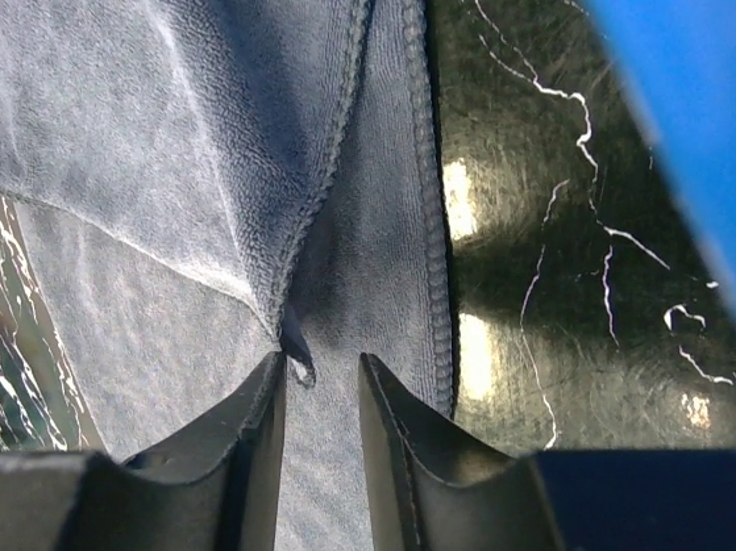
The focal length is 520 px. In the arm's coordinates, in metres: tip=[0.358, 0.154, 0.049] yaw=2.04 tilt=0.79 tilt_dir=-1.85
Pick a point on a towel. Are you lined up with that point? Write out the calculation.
Towel: pixel (210, 143)
Where the gripper would land, going straight down: (389, 320)
Gap right in the image ≈ -0.049 m
Gap up in the image ≈ 0.060 m
Image right, in the arm's axes = (cos(yaw), sin(yaw)) = (cos(2.04), sin(2.04)) = (-0.452, 0.892)
Image up, in the arm's axes = (-sin(yaw), cos(yaw)) = (-0.892, -0.452)
Move = gap right · image right + gap up · image up = -0.049 · (-0.452, 0.892) + 0.060 · (-0.892, -0.452) = (-0.031, -0.071) m
New position = tip + move = (0.358, 0.154) + (-0.031, -0.071) = (0.327, 0.083) m
Length of the move = √((-0.031)² + (-0.071)²) = 0.077 m
Lined up (within 0.02 m)? 0.077 ≥ 0.02, so no
